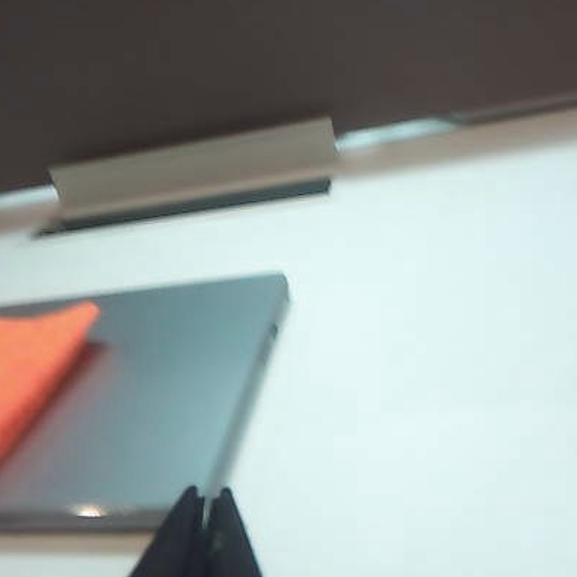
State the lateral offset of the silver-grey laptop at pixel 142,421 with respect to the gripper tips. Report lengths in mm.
left by 71 mm
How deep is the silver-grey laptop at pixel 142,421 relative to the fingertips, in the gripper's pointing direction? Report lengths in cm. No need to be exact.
about 21 cm
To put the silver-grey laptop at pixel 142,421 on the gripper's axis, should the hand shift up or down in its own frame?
down
